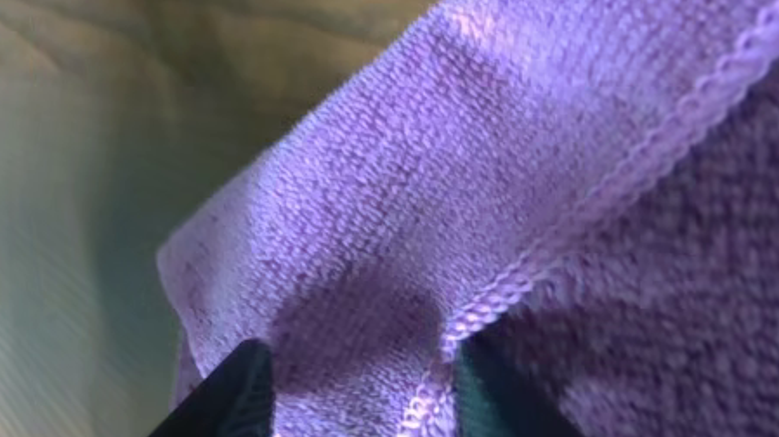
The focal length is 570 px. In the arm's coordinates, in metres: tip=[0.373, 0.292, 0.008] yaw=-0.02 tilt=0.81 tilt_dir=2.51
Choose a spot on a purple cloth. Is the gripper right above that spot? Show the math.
Purple cloth: pixel (611, 162)
Spot straight below the gripper: (387, 368)
Error right in the image ≈ 0.036 m
Error up in the image ≈ 0.038 m
Image right, in the arm's axes = (cos(yaw), sin(yaw)) = (cos(-0.02), sin(-0.02)) = (1.000, -0.020)
Image up, in the arm's axes = (-sin(yaw), cos(yaw)) = (0.020, 1.000)
Move = error right × image right + error up × image up = 0.036 × (1.000, -0.020) + 0.038 × (0.020, 1.000) = (0.037, 0.037) m
New position = tip + move = (0.373, 0.292) + (0.037, 0.037) = (0.410, 0.329) m
Length of the move = √(0.037² + 0.037²) = 0.052 m
Lined up (within 0.02 m)? 0.052 ≥ 0.02, so no
